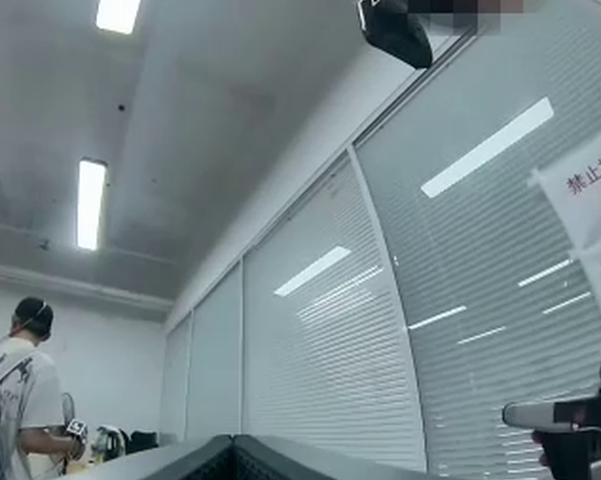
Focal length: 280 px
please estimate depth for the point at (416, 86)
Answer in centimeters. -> Close to 114.4cm.
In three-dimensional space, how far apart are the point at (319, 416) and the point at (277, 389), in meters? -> Roughly 0.323m.
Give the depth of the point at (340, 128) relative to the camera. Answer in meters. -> I'd say 1.461m.
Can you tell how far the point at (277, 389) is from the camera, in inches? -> Roughly 49.9in.
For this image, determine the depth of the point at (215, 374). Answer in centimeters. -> Around 187.0cm.
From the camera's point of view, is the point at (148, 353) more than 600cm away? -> No
